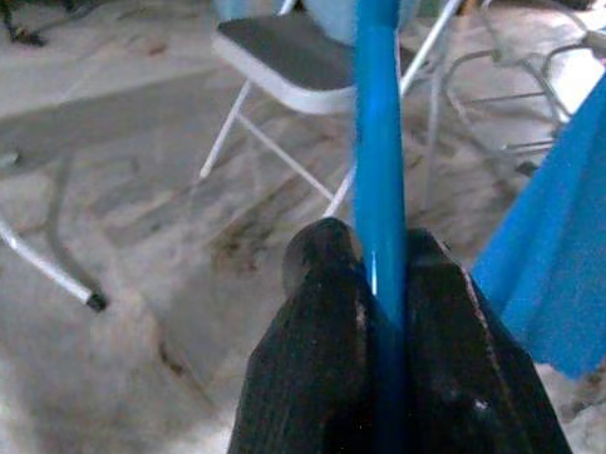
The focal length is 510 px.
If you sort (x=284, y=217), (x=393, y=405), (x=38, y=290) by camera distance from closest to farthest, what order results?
(x=393, y=405)
(x=38, y=290)
(x=284, y=217)

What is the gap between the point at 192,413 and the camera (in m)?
0.835

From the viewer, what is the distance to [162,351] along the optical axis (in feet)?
2.987

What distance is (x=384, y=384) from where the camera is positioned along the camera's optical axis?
0.068 metres

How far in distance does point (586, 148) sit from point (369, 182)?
19.75 inches

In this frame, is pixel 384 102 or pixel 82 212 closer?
pixel 384 102

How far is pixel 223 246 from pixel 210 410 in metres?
0.371

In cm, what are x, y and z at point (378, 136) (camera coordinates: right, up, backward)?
(1.4, 1.6, -9.2)

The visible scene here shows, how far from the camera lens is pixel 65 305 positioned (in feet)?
3.175

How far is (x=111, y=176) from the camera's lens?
125.4 cm

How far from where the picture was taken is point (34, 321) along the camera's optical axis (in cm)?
94.0

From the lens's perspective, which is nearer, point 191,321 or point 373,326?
point 373,326

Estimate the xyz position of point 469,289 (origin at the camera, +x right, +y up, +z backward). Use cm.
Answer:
(2.4, -0.9, -7.3)

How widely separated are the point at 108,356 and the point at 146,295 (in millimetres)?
140

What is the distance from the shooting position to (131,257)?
1.062 meters

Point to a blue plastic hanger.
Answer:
(379, 99)

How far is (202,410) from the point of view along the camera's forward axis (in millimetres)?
840

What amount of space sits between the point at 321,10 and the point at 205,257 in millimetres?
549
